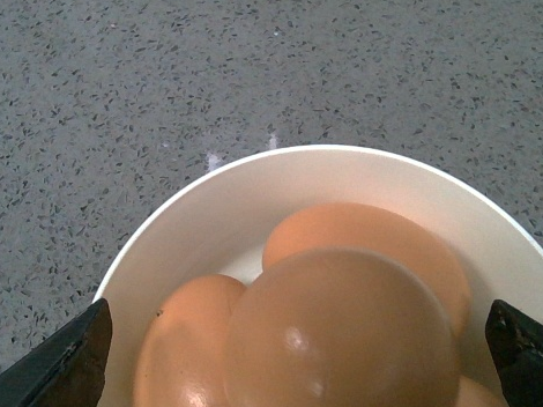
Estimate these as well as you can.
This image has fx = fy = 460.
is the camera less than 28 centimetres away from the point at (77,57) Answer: yes
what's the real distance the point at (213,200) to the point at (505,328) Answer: Roughly 75 millimetres.
